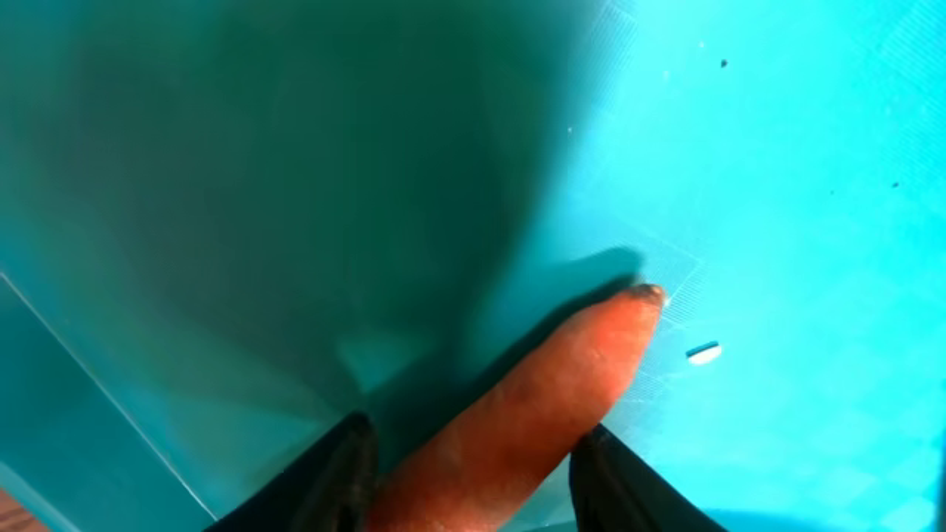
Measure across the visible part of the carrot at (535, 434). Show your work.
True span ≈ 1.6 cm
Endpoints: (495, 387), (559, 461)
Apparent span = √((559 − 495)² + (461 − 387)²) = 98 px
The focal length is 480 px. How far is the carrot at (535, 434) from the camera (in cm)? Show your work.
Distance from the camera = focal length × true span / apparent span = 480 × 1.6 / 98 = 7.8 cm
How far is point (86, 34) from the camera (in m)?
0.066
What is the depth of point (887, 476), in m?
0.108
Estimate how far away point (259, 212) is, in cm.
7.8
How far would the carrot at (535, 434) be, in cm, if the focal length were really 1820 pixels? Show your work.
Distance from the camera = focal length × true span / apparent span = 1820 × 1.6 / 98 = 29.7 cm
